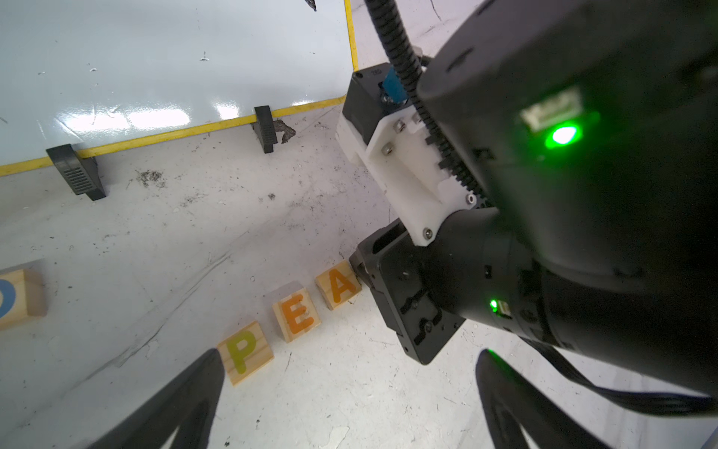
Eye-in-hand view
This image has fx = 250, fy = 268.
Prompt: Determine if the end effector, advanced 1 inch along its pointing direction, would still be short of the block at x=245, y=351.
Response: yes

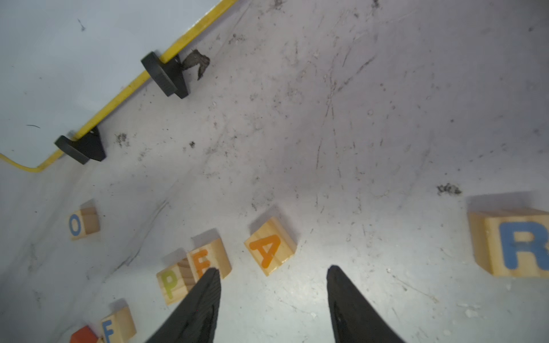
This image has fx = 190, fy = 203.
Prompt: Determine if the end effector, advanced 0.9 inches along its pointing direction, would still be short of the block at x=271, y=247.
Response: yes

